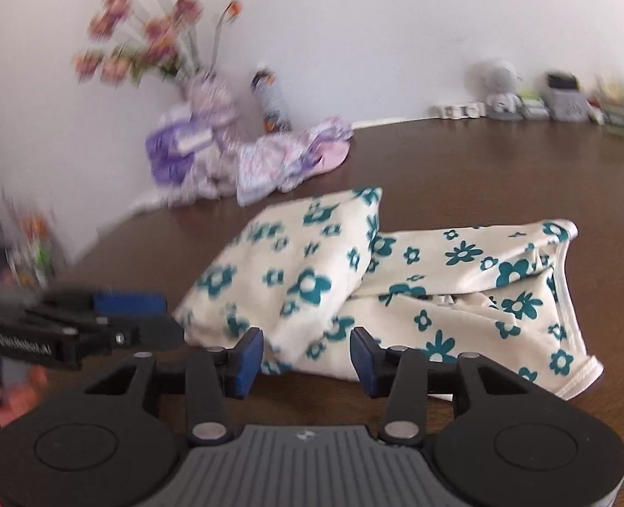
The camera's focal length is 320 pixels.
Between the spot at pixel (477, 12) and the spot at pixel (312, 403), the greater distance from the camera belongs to the spot at pixel (477, 12).
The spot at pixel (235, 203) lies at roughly 50.6cm from the camera.
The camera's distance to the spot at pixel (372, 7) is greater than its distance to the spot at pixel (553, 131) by 10.5cm.
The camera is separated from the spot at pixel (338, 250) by 21.9cm.
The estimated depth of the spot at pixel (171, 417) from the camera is 18.7cm.
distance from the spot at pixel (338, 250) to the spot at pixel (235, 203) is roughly 32.8cm
